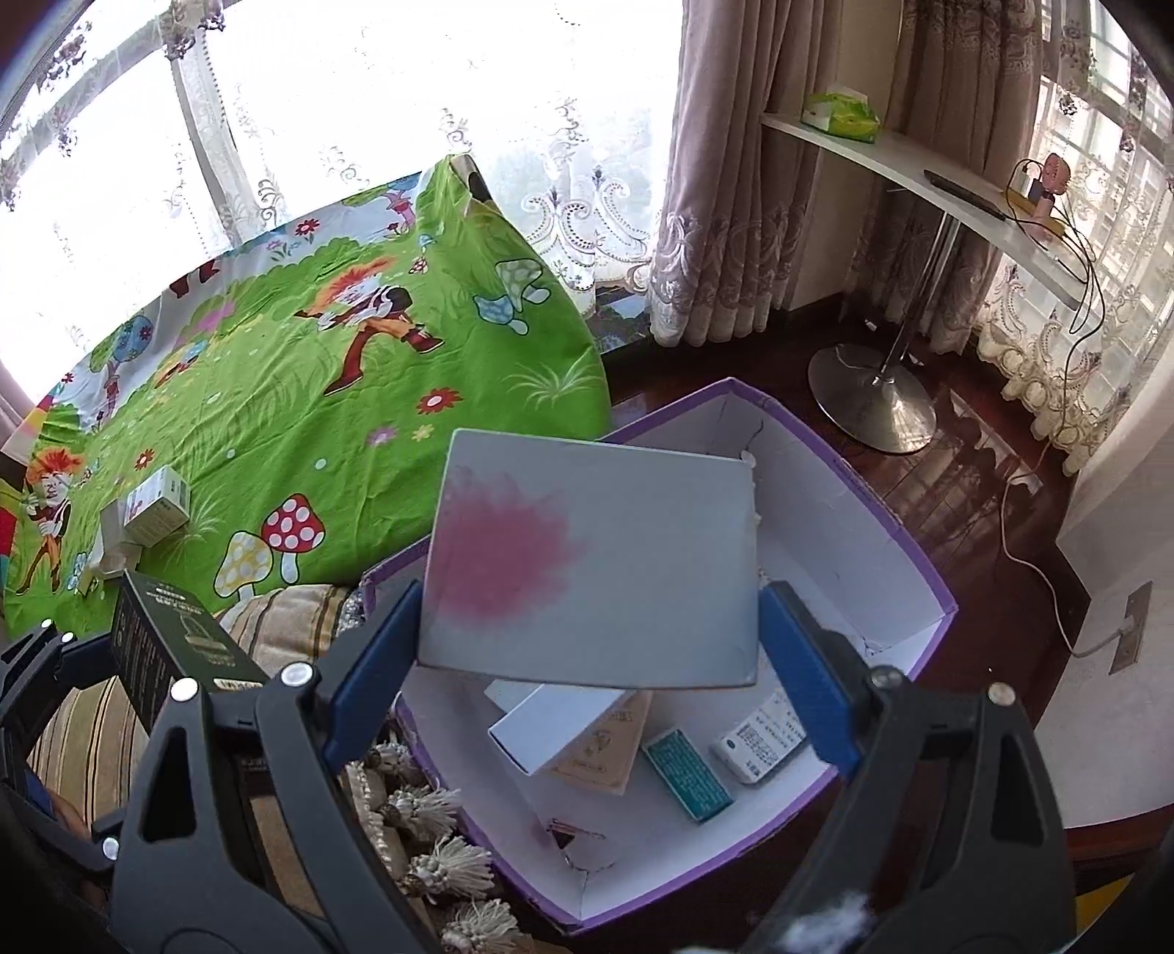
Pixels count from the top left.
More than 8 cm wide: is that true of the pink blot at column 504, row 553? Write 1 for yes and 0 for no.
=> 0
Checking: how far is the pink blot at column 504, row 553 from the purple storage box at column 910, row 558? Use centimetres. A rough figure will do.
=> ~27 cm
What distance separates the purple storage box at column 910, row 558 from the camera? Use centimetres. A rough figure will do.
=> ~24 cm
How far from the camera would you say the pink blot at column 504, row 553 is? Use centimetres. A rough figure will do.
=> ~11 cm
